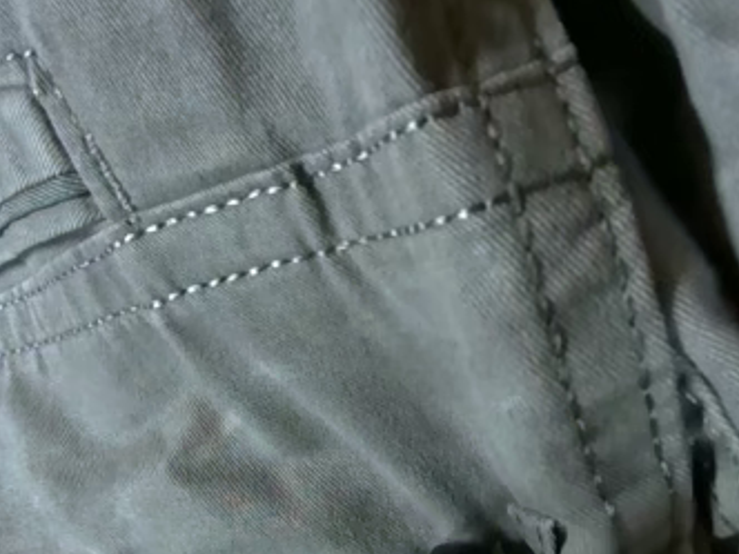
Q1. Tell me the distance from the camera to the spot at (680,552). Use mm. Answer in JSON.
A1. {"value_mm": 83}

Q2. is the spot at (468,354) behind the spot at (63,190) depth-wise
Answer in JSON.
A2. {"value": false}

Q3. Quick check: how far is the spot at (468,354) from the spot at (221,225) in mm? Answer in JSON.
A3. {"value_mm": 43}

Q4. Does the spot at (192,490) lie beyond 62 mm of the camera? Answer in JSON.
A4. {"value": true}

Q5. Check which of the spot at (299,352) and the spot at (41,365) is farther from the camera. Answer in JSON.
A5. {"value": "spot at (41,365)"}

Q6. Let me check the distance from the spot at (299,352) to the spot at (63,190). Use mm. Answer in JSON.
A6. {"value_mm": 49}

Q7. Camera-to-spot at (221,225) range in mm? Answer in JSON.
A7. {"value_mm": 110}

Q8. How distant is the spot at (680,552) from the spot at (41,365) in mm? Answer in JSON.
A8. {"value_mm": 111}

